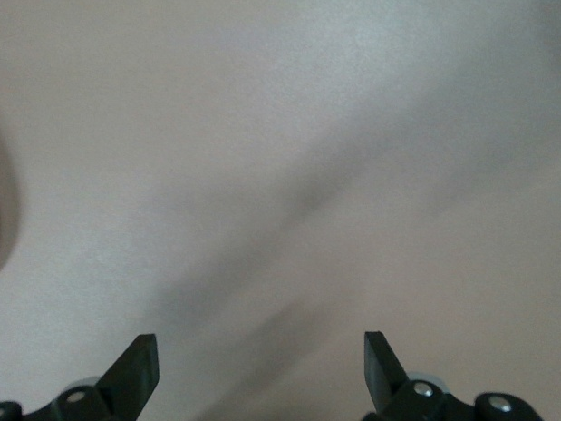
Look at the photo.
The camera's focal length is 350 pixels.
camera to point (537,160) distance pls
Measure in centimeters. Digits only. 24.6
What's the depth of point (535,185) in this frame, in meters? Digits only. 0.249
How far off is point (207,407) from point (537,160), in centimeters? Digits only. 31.6
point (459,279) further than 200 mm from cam Yes
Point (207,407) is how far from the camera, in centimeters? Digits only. 28.6
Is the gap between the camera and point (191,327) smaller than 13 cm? No
